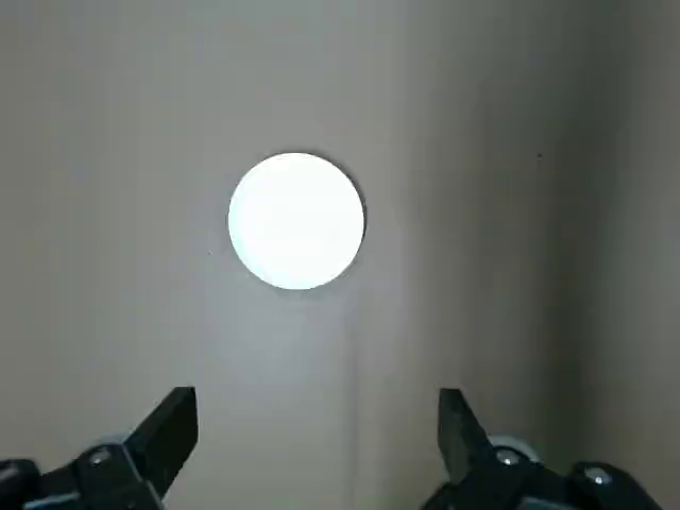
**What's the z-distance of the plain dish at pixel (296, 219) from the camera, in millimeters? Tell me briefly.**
About 575 mm.

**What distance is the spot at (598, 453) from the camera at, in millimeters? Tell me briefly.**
It's 609 mm away.

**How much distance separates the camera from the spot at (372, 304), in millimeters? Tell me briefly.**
The depth is 593 mm.

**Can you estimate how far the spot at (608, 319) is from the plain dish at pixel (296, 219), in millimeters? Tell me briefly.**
roughly 462 mm

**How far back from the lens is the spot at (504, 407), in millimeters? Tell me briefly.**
I'd estimate 606 mm.

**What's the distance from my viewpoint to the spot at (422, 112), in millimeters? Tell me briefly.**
Its depth is about 550 mm.

